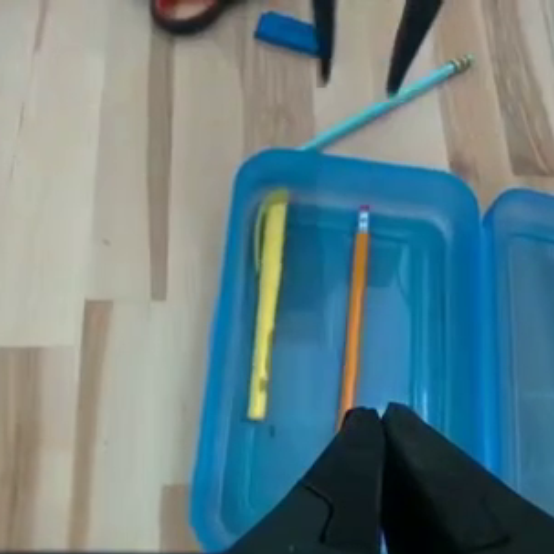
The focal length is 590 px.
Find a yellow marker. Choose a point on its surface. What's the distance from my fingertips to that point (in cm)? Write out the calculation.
Where the fingertips would meet: at (377, 434), depth ≈ 10.9 cm
Yellow marker: at (273, 209), depth ≈ 34.6 cm
Forward = object depth − fingertip depth = 34.6 − 10.9 = 23.7 cm
Right of the fingertips ≈ -3.8 cm
Down from the fingertips ≈ -9.1 cm
Straight-line distance = √(forward² + right² + down²) = √(23.7² + (-3.8)² + (-9.1)²) = 25.7 cm
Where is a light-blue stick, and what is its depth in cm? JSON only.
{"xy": [456, 64], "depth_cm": 41.8}
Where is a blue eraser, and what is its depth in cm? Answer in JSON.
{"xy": [282, 30], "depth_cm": 40.4}
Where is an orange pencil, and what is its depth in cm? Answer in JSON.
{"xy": [362, 216], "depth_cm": 35.9}
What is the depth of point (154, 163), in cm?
36.2
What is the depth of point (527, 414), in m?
0.340
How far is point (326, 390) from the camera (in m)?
0.329
